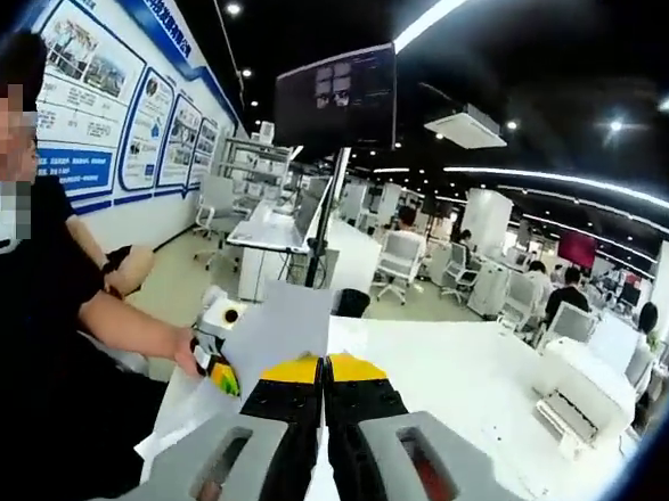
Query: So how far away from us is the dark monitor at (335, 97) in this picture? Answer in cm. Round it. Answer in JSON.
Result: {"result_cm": 69}
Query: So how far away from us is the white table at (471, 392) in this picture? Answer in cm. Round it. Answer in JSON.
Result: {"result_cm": 43}
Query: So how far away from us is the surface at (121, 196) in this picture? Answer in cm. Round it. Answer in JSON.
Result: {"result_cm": 134}
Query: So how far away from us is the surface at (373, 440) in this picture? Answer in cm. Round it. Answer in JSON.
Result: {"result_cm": 5}
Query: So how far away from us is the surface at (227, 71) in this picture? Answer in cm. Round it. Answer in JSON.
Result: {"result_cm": 271}
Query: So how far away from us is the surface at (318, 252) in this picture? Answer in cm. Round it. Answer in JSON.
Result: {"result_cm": 90}
